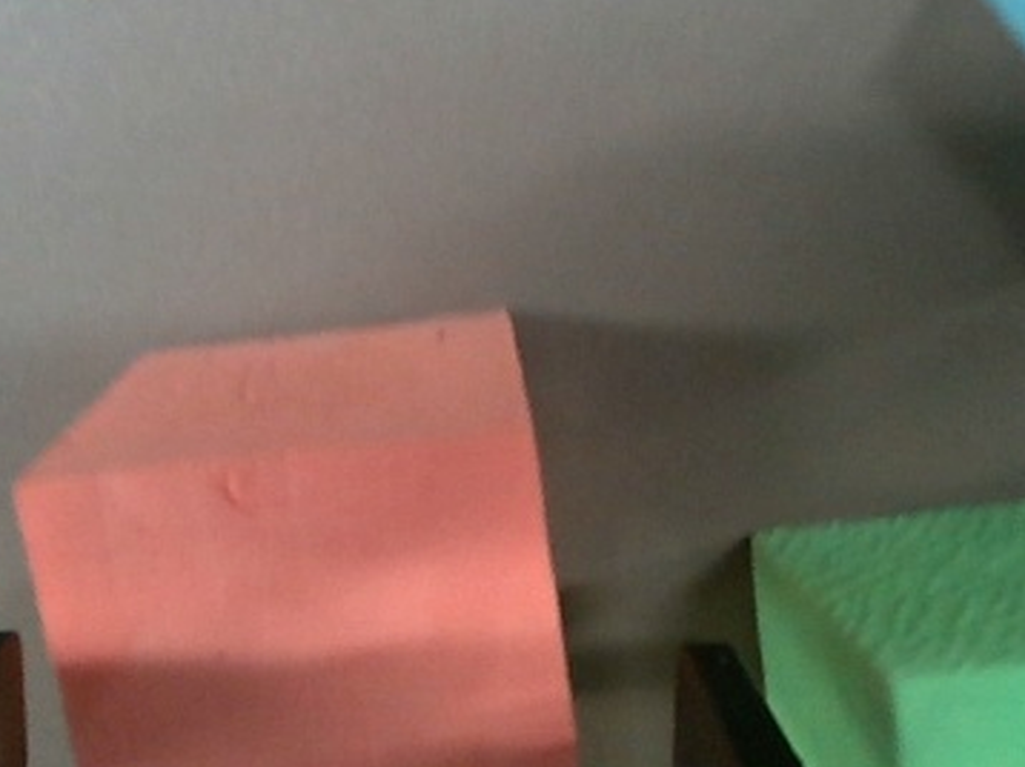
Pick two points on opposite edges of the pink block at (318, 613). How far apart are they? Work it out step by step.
Real span ≈ 5.8 cm
Edge pixels: (51, 650), (553, 582)
Span in the image = √((553 - 51)² + (650 - 582)²) = 507 px
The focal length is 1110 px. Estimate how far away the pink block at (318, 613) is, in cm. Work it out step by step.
Depth = focal length · real span / span in the image = 1110 · 5.8 / 507 = 12.7 cm
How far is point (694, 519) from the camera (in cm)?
19.0
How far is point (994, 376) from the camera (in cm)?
18.5
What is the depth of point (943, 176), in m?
0.178
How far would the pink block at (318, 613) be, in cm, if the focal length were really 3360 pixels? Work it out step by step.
Depth = focal length · real span / span in the image = 3360 · 5.8 / 507 = 38.4 cm
